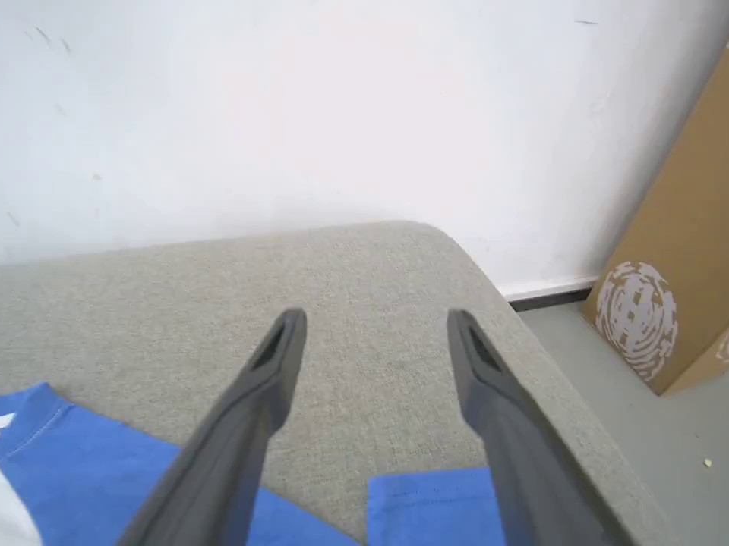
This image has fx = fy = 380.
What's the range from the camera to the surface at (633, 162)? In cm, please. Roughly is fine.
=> About 67 centimetres.
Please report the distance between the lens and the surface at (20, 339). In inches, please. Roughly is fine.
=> Somewhere near 12 inches.
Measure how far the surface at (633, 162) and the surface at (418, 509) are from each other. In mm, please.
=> 730 millimetres
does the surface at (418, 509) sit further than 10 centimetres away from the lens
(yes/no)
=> Yes.
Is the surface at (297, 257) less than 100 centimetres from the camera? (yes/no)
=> Yes.
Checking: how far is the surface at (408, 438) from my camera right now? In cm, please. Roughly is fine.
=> It's roughly 26 centimetres from the lens.
